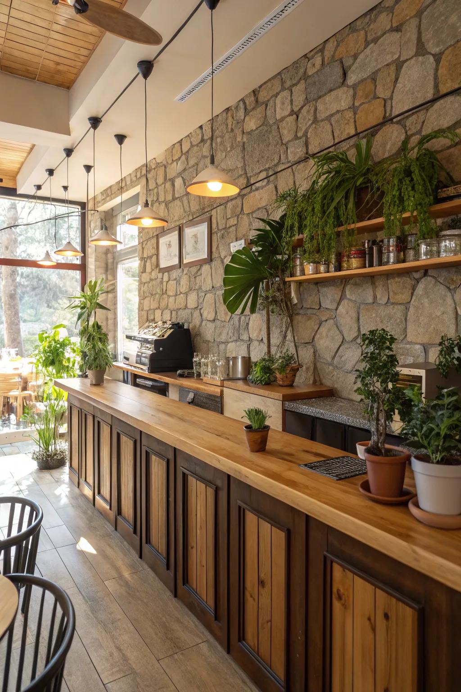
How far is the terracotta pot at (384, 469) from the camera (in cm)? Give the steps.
Edge pixels: (387, 445), (387, 498)
Actual span ≈ 15.6 cm
Span in pixels = 498 − 445 = 53 px
Focal length ≈ 480 px
Distance from the camera = focal length × actual span ÷ span in pixels = 480 × 15.6 ÷ 53 = 141.3 cm
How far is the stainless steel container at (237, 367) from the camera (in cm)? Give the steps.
Edge pixels: (227, 366), (251, 366)
Actual span ≈ 20.1 cm
Span in pixels = 251 − 227 = 24 px
Distance from the camera = focal length × actual span ÷ span in pixels = 480 × 20.1 ÷ 24 = 402.0 cm
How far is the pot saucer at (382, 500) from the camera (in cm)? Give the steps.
Edge pixels: (359, 484), (414, 497)
Actual span ≈ 16.7 cm
Span in pixels = √((414 − 359)² + (497 − 484)²) = 57 px
Distance from the camera = focal length × actual span ÷ span in pixels = 480 × 16.7 ÷ 57 = 140.6 cm
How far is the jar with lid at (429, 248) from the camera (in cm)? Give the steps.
Edge pixels: (428, 239), (428, 259)
Actual span ≈ 10.6 cm
Span in pixels = 259 − 239 = 20 px
Distance from the camera = focal length × actual span ÷ span in pixels = 480 × 10.6 ÷ 20 = 254.4 cm
